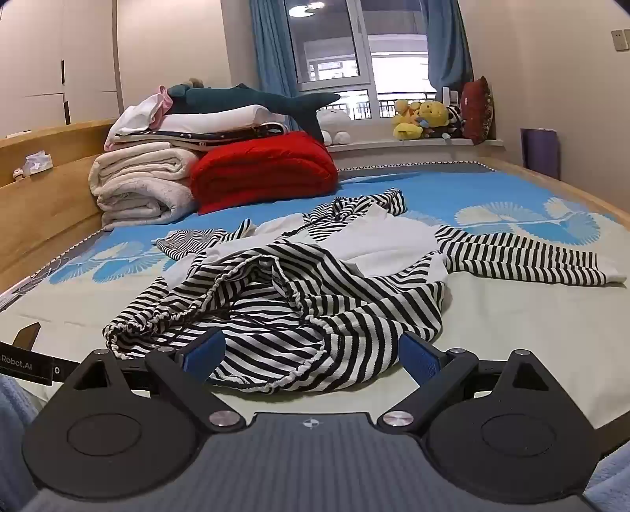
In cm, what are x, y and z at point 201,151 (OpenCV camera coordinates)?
(-48.2, -49.6, 116.1)

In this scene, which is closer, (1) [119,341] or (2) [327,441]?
(2) [327,441]

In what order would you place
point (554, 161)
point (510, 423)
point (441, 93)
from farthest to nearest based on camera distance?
point (441, 93)
point (554, 161)
point (510, 423)

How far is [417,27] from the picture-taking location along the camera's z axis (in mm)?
1763

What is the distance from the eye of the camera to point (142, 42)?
127.5cm

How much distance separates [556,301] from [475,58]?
1.819m

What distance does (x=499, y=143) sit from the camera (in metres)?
1.323

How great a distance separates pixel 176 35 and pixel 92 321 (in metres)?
1.776

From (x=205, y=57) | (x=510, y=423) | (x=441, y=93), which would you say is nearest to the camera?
(x=510, y=423)

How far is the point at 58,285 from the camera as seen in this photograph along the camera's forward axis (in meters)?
0.704

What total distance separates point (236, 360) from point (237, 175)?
90.9 cm

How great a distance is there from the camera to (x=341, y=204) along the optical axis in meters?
0.799

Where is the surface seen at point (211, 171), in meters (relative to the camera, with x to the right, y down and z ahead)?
(-0.391, -0.361, 1.066)

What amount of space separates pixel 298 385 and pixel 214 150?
3.574ft

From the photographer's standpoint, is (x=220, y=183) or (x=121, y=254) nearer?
(x=121, y=254)

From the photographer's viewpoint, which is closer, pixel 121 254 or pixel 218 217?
pixel 121 254

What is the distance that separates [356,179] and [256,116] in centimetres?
50.3

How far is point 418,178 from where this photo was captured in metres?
1.164

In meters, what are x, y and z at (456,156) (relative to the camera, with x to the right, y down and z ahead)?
(0.818, -0.602, 1.430)

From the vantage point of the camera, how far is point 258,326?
384mm

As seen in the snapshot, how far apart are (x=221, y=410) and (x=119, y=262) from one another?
936 millimetres

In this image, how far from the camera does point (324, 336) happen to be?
313 mm

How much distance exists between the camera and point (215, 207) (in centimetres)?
113.4
